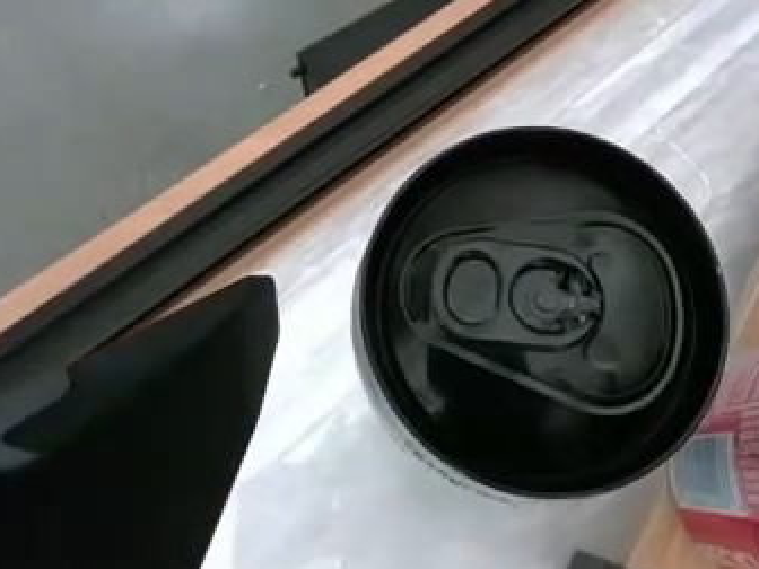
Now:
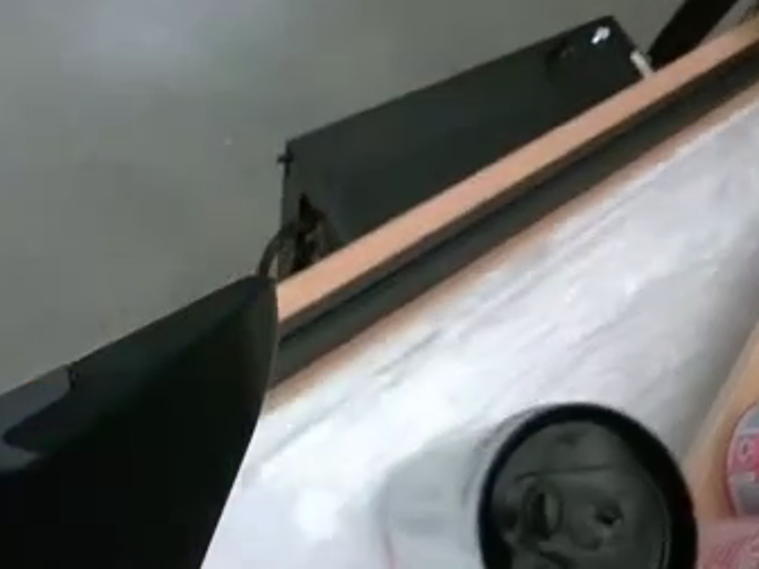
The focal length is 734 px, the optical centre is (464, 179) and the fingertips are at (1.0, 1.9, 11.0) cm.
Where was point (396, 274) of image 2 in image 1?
[379, 104]
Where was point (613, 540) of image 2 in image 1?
[592, 314]
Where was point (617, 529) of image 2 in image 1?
[597, 298]
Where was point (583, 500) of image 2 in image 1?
[529, 265]
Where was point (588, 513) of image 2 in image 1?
[540, 283]
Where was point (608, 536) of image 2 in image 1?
[579, 308]
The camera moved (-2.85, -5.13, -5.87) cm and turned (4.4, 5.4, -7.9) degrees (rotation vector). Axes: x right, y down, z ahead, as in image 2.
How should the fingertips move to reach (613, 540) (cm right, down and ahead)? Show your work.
Match in image 1: (592, 314)
Lens distortion: small
Corrected for the turn = (592, 314) rotated by (-4.4, -5.4, 7.9) degrees = (500, 383)
Disparity in y = 383 - 540 = -157 px
Pixels from centre = 383 - 179 = 204 px
Depth = (focal length × move down - pixels from centre × move ahead) / disparity = (734 × (-5.13) - 204 × (-5.87)) / (-157) = (-3765.42 - (-1197.48)) / (-157) = -2567.94 / (-157) = 16.4 cm
Right of the camera = (x - centre x) × depth / focal length = (613 - 464) × 16.4 / 734 = 3.3 cm
Down from the camera = (y - centre y) × depth / focal length = (540 - 179) × 16.4 / 734 = 8.1 cm
Offset = (right, down, depth) - fingertips = (3.3, 8.1, 16.4) - (1.0, 1.9, 11.0) = (2.3, 6.2, 5.4) cm
Is that point where the fingertips would close? no
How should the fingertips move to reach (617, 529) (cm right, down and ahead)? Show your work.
Match in image 1: (597, 298)
Lens distortion: small
Corrected for the turn = (597, 298) rotated by (-4.4, -5.4, 7.9) degrees = (507, 367)
Disparity in y = 367 - 529 = -162 px
Pixels from centre = 367 - 179 = 188 px
Depth = (focal length × move down - pixels from centre × move ahead) / disparity = (734 × (-5.13) - 188 × (-5.87)) / (-162) = (-3765.42 - (-1103.56)) / (-162) = -2661.86 / (-162) = 16.4 cm
Right of the camera = (x - centre x) × depth / focal length = (617 - 464) × 16.4 / 734 = 3.4 cm
Down from the camera = (y - centre y) × depth / focal length = (529 - 179) × 16.4 / 734 = 7.8 cm
Offset = (right, down, depth) - fingertips = (3.4, 7.8, 16.4) - (1.0, 1.9, 11.0) = (2.4, 5.9, 5.4) cm
Is that point where the fingertips would close? no
